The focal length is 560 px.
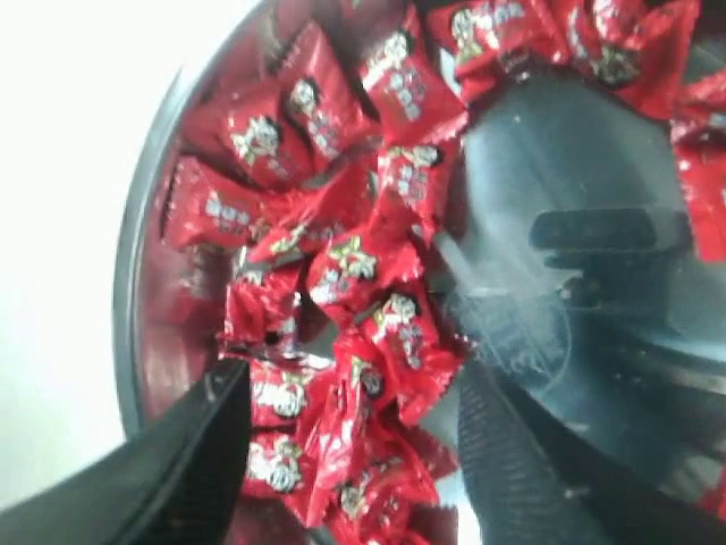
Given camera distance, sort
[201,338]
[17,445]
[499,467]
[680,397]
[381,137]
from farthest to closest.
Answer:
[17,445]
[201,338]
[381,137]
[680,397]
[499,467]

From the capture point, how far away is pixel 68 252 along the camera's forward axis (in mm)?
249

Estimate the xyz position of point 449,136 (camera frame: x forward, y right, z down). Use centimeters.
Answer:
(16.9, 2.7, -3.4)

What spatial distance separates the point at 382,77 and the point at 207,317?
10.4 cm

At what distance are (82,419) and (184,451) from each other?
203 mm

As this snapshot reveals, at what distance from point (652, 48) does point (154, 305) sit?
16.2 centimetres

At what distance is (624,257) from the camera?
155 mm

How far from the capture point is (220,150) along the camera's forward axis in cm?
17.9

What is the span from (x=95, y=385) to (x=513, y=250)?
189 mm

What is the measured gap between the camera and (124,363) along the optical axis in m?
0.183

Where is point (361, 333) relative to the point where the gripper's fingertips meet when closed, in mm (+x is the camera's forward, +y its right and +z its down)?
(52, 0, -6)

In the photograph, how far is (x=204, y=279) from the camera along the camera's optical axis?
0.651ft

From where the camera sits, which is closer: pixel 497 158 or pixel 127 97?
pixel 497 158

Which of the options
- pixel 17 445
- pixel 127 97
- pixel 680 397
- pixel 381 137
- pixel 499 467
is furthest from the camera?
pixel 17 445

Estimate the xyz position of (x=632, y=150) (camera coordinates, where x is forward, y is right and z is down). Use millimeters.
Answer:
(152, 73, -26)

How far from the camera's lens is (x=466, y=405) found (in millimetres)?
113

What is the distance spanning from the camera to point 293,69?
0.557ft

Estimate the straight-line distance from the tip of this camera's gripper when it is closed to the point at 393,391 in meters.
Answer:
0.050

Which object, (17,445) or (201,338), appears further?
(17,445)

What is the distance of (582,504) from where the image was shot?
0.221ft

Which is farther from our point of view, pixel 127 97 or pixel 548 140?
pixel 127 97

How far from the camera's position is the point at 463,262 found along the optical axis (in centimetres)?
17.3

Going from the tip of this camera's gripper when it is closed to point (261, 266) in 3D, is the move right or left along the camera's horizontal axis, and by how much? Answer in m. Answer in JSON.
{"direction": "left", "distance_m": 0.033}

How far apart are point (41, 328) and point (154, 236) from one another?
0.390 ft

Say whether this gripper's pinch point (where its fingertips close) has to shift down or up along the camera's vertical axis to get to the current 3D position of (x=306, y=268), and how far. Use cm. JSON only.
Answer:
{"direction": "up", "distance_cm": 2.5}

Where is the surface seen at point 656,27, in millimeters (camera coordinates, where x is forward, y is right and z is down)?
(134, 70, -52)

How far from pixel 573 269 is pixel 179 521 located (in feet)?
0.405
